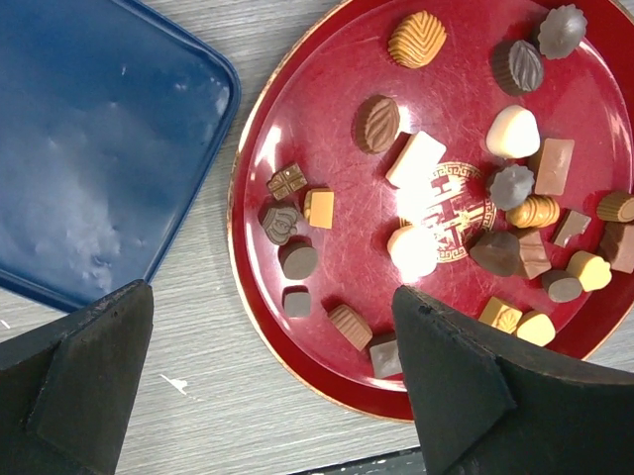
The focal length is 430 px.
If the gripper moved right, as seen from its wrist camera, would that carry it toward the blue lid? no
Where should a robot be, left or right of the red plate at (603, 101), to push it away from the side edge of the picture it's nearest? right
